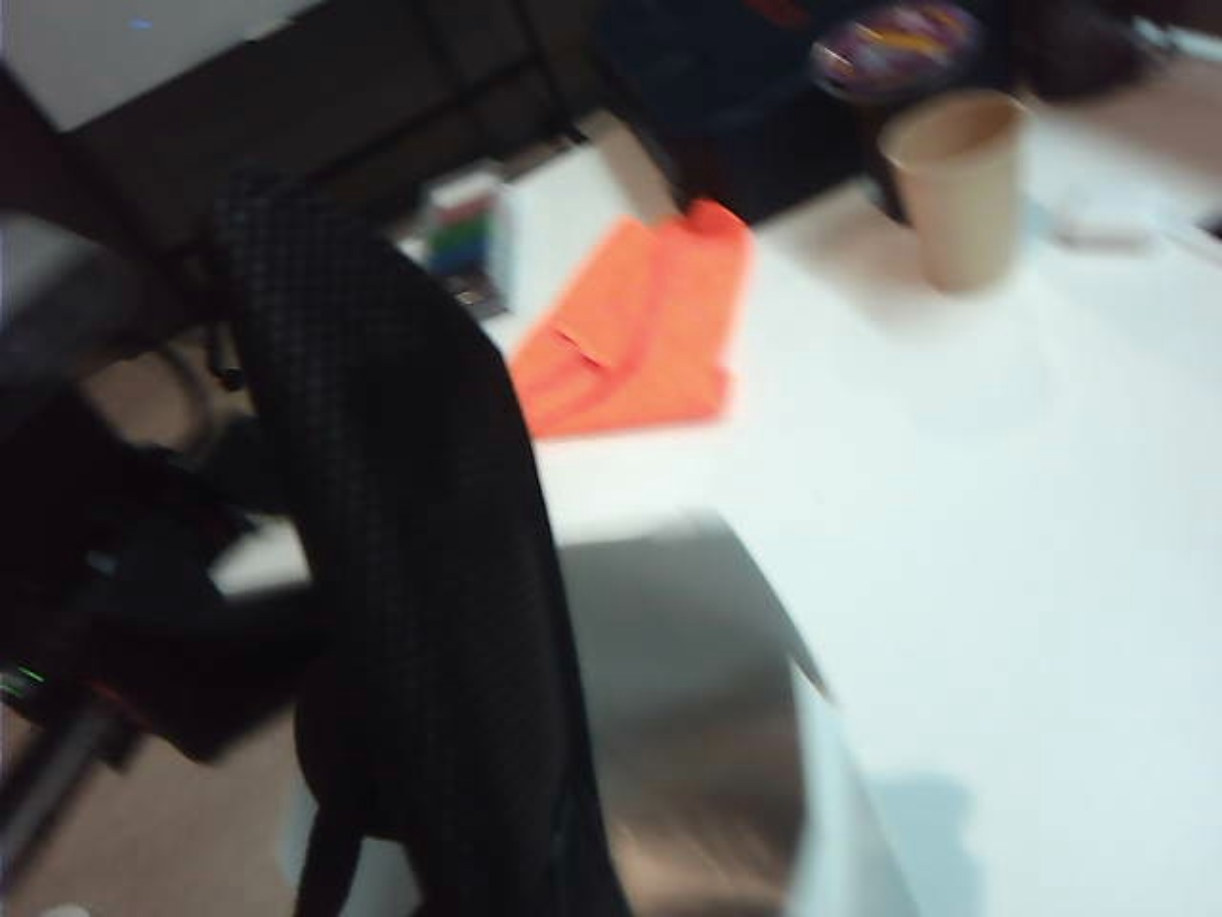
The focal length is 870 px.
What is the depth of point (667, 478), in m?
0.528
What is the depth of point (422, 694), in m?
0.076
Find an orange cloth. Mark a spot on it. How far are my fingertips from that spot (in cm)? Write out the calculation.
Where the fingertips would meet: pixel (540, 794), depth ≈ 9.6 cm
Orange cloth: pixel (625, 354), depth ≈ 61.3 cm
Forward = object depth - fingertip depth = 61.3 - 9.6 = 51.7 cm
Right of the fingertips ≈ 1.1 cm
Down from the fingertips ≈ -10.9 cm
Distance = √(forward² + right² + down²) = √(51.7² + 1.1² + (-10.9)²) = 52.8 cm
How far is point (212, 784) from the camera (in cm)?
161.9
